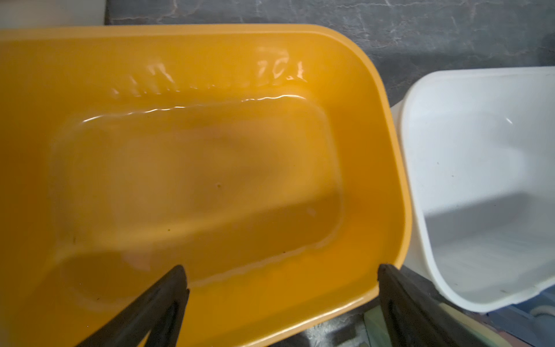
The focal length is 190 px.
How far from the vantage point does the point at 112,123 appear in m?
0.15

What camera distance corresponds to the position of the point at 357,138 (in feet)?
0.52

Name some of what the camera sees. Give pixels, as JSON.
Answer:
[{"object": "yellow bin", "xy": [210, 30]}]

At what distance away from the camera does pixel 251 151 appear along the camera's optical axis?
17.0 centimetres

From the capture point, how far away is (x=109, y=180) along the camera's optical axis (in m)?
0.14

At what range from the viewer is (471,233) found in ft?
0.71

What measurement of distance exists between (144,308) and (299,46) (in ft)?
0.50

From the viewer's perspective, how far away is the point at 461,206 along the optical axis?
0.22 meters

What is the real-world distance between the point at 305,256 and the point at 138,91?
6.86 inches

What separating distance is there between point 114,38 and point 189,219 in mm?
114

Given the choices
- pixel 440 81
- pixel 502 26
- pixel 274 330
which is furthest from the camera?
pixel 502 26

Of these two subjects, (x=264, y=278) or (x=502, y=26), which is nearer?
(x=264, y=278)

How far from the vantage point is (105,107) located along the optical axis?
142 millimetres

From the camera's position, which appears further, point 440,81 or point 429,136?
point 429,136

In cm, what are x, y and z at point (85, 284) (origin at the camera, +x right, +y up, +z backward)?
(-13.4, -7.6, -13.4)

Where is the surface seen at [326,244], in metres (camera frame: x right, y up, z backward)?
(0.042, -0.063, -0.172)

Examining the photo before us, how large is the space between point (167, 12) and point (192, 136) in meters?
0.11

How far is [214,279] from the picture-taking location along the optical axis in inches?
5.99
